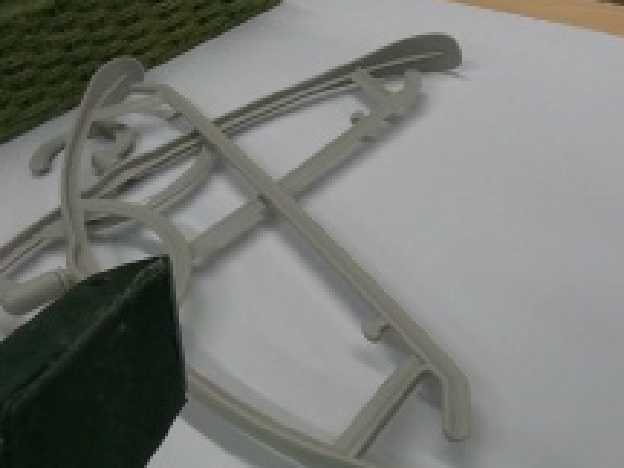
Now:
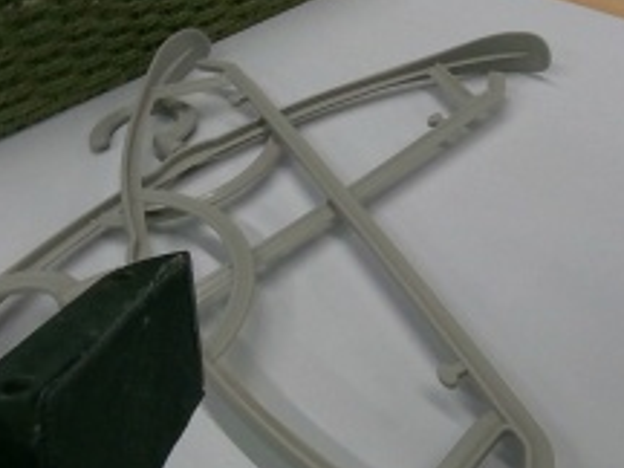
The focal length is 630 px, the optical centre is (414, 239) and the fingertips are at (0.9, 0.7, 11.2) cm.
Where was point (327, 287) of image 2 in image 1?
[262, 272]
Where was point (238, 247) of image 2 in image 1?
[176, 244]
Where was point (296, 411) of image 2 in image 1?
[234, 380]
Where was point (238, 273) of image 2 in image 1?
[175, 266]
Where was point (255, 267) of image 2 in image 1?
[191, 260]
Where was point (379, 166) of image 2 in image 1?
[306, 161]
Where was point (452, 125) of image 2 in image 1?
[372, 120]
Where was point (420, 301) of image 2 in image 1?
[346, 273]
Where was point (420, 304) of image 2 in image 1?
[346, 275]
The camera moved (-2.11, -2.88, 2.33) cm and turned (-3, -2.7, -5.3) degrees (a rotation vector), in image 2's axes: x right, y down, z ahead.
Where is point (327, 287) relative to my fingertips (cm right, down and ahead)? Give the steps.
Same point in image 1: (262, 272)
Lens distortion: small
Corrected for the turn = (262, 272) rotated by (3, 2.7, 5.3) degrees = (292, 226)
Shift in y = 226 - 287 = -61 px
Pixels from centre = 226 - 239 = -13 px
Depth = (focal length * move down - pixels from centre * move ahead) / shift = (630 * (-2.88) - (-13) * 2.33) / (-61) = (-1814.4 - (-30.29)) / (-61) = -1784.11 / (-61) = 29.2 cm
Right of the camera = (x - centre x) * depth / focal length = (327 - 414) * 29.2 / 630 = -4.0 cm
Down from the camera = (y - centre y) * depth / focal length = (287 - 239) * 29.2 / 630 = 2.2 cm
Offset = (right, down, depth) - fingertips = (-4.0, 2.2, 29.2) - (0.9, 0.7, 11.2) = (-4.9, 1.5, 18.0) cm
Between the fingers? no
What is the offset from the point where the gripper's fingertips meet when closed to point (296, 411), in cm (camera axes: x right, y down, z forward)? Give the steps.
Same point in image 1: (234, 380)
Lens distortion: small
Corrected for the turn = (234, 380) rotated by (3, 2.7, 5.3) degrees = (257, 329)
Shift in y = 329 - 411 = -82 px
Pixels from centre = 329 - 239 = 90 px
Depth = (focal length * move down - pixels from centre * move ahead) / shift = (630 * (-2.88) - 90 * 2.33) / (-82) = (-1814.4 - 209.7) / (-82) = -2024.1 / (-82) = 24.7 cm
Right of the camera = (x - centre x) * depth / focal length = (296 - 414) * 24.7 / 630 = -4.6 cm
Down from the camera = (y - centre y) * depth / focal length = (411 - 239) * 24.7 / 630 = 6.7 cm
Offset = (right, down, depth) - fingertips = (-4.6, 6.7, 24.7) - (0.9, 0.7, 11.2) = (-5.5, 6.0, 13.5) cm
Between the fingers? no
